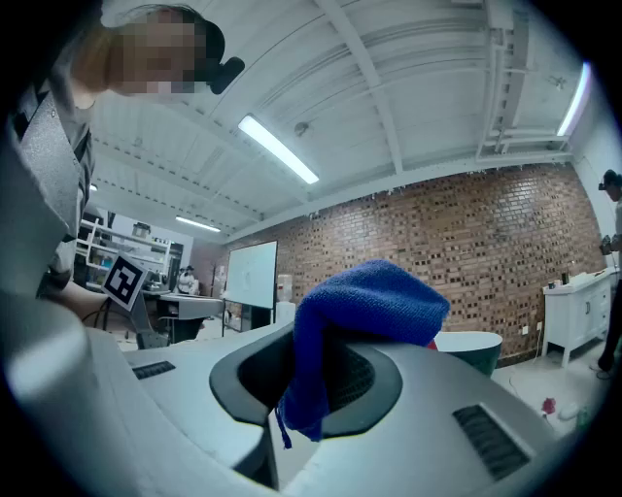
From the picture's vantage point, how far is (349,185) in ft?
9.52

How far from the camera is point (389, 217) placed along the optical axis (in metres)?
2.13

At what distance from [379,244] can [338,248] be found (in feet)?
2.28

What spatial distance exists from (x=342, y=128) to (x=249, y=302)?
9.919 ft

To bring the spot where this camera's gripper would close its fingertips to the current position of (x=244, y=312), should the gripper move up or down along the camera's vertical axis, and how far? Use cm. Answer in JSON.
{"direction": "down", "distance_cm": 132.2}

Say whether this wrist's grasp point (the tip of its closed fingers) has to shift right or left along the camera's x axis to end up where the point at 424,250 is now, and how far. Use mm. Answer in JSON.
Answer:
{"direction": "right", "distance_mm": 1626}

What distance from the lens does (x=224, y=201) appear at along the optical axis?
3332mm

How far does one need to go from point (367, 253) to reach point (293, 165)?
1.73 m

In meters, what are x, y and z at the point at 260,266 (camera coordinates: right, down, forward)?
(-0.754, 0.297, 2.265)

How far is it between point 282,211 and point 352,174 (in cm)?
199.8

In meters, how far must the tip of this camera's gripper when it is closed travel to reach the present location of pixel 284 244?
3.28

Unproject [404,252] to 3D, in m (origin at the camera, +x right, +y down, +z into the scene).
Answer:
(1.390, 0.071, 1.883)

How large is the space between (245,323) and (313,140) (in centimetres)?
362.4

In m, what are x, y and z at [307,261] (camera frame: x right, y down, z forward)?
(-0.012, 0.267, 2.831)

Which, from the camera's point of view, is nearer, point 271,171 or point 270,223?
point 271,171

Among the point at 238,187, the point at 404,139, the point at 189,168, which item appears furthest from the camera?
the point at 238,187

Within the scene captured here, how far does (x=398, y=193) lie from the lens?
6.962 ft

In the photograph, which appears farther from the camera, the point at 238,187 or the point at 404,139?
the point at 238,187

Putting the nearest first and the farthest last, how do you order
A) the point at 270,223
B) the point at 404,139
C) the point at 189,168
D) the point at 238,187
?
the point at 404,139 → the point at 189,168 → the point at 238,187 → the point at 270,223

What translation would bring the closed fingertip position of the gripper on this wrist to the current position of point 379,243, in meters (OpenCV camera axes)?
(1.113, -0.127, 2.029)

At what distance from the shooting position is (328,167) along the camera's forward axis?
2.48 m

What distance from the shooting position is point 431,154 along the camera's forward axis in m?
1.87

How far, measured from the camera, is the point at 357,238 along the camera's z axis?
2.37 meters

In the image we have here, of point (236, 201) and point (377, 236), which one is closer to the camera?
point (377, 236)

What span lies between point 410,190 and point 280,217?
9.485ft

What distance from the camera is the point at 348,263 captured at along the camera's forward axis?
234.6 centimetres

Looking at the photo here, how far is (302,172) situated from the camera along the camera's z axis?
2014mm
